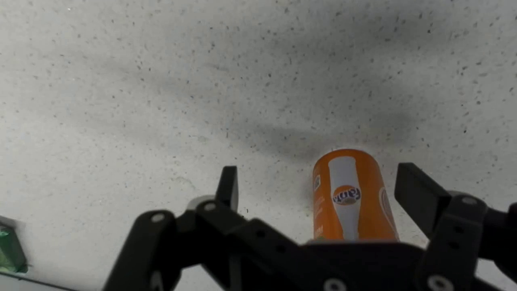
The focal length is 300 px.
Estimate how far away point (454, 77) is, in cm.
19.2
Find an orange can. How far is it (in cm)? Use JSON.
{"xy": [352, 210], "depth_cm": 18.7}
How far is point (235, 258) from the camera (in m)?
0.096
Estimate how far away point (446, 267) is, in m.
0.076
